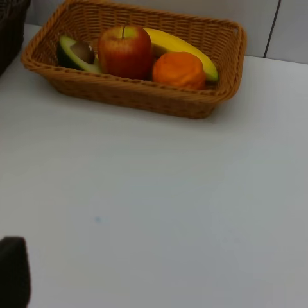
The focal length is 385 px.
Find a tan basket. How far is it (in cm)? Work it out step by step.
Pixel: (126, 96)
Opposite edges: (32, 39), (241, 74)
Size in pixels = sqrt((241 - 32)^2 + (74 - 39)^2) = 212 px
Physical size ≈ 29.4 cm
Distance = focal length * physical size / size in pixels = 385 * 29.4 / 212 = 53.4 cm
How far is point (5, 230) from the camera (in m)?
0.422
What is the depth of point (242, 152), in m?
0.521
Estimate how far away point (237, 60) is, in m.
0.549
